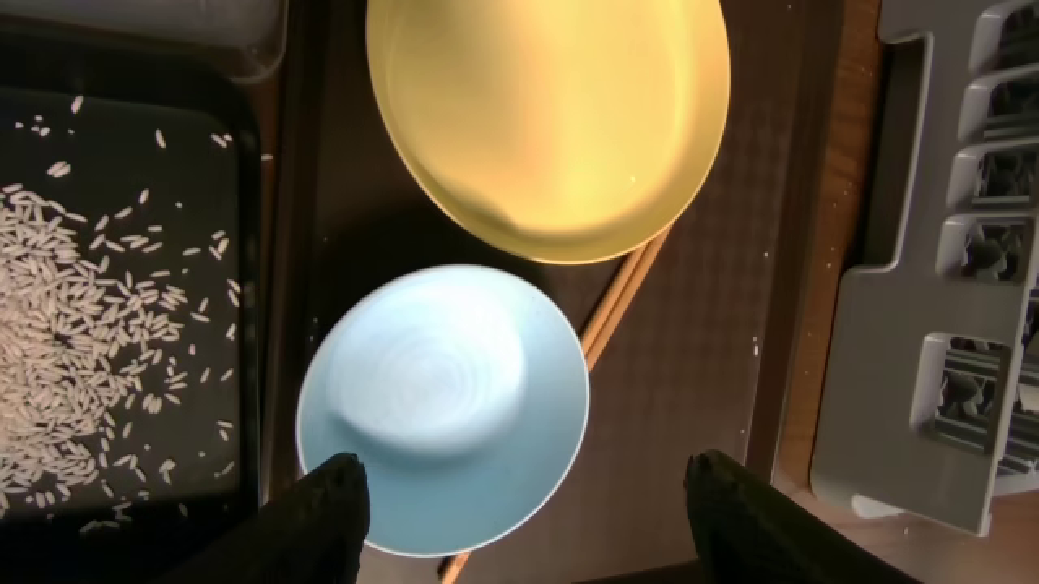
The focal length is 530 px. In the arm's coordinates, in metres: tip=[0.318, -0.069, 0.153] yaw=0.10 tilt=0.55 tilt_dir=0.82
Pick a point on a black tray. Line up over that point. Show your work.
Black tray: pixel (150, 91)
Where the gripper would land: (377, 334)
Offset right in the picture ~ -0.081 m
Offset up in the picture ~ 0.097 m
Picture right, in the arm's axes = (cos(yaw), sin(yaw)) = (cos(0.10), sin(0.10)) = (0.995, 0.100)
Picture up, in the arm's axes = (-sin(yaw), cos(yaw)) = (-0.100, 0.995)
Move = offset right * picture right + offset up * picture up = -0.081 * (0.995, 0.100) + 0.097 * (-0.100, 0.995) = (-0.090, 0.088) m
Target = tip + move = (0.318, -0.069) + (-0.090, 0.088) = (0.228, 0.019) m
Length of the move = sqrt((-0.090)**2 + 0.088**2) = 0.126 m
Lined up to begin with (within 0.02 m)? 0.126 >= 0.02, so no
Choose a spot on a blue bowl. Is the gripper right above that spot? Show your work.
Blue bowl: pixel (445, 383)
Where the gripper would land: (377, 334)
Offset right in the picture ~ 0.032 m
Offset up in the picture ~ -0.026 m
Picture right, in the arm's axes = (cos(yaw), sin(yaw)) = (cos(0.10), sin(0.10)) = (0.995, 0.100)
Picture up, in the arm's axes = (-sin(yaw), cos(yaw)) = (-0.100, 0.995)
Move = offset right * picture right + offset up * picture up = 0.032 * (0.995, 0.100) + (-0.026) * (-0.100, 0.995) = (0.034, -0.023) m
Target = tip + move = (0.318, -0.069) + (0.034, -0.023) = (0.352, -0.092) m
Length of the move = sqrt(0.034**2 + (-0.023)**2) = 0.041 m
Lined up (within 0.02 m)? 0.041 >= 0.02, so no
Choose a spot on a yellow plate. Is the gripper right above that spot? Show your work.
Yellow plate: pixel (554, 98)
Where the gripper would land: (377, 334)
Offset right in the picture ~ 0.087 m
Offset up in the picture ~ 0.112 m
Picture right, in the arm's axes = (cos(yaw), sin(yaw)) = (cos(0.10), sin(0.10)) = (0.995, 0.100)
Picture up, in the arm's axes = (-sin(yaw), cos(yaw)) = (-0.100, 0.995)
Move = offset right * picture right + offset up * picture up = 0.087 * (0.995, 0.100) + 0.112 * (-0.100, 0.995) = (0.075, 0.120) m
Target = tip + move = (0.318, -0.069) + (0.075, 0.120) = (0.393, 0.051) m
Length of the move = sqrt(0.075**2 + 0.120**2) = 0.142 m
Lined up (within 0.02 m)? 0.142 >= 0.02, so no
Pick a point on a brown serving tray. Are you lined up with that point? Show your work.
Brown serving tray: pixel (687, 391)
Where the gripper would land: (377, 334)
Offset right in the picture ~ 0.180 m
Offset up in the picture ~ -0.048 m
Picture right, in the arm's axes = (cos(yaw), sin(yaw)) = (cos(0.10), sin(0.10)) = (0.995, 0.100)
Picture up, in the arm's axes = (-sin(yaw), cos(yaw)) = (-0.100, 0.995)
Move = offset right * picture right + offset up * picture up = 0.180 * (0.995, 0.100) + (-0.048) * (-0.100, 0.995) = (0.184, -0.030) m
Target = tip + move = (0.318, -0.069) + (0.184, -0.030) = (0.502, -0.099) m
Length of the move = sqrt(0.184**2 + (-0.030)**2) = 0.186 m
Lined up (within 0.02 m)? 0.186 >= 0.02, so no
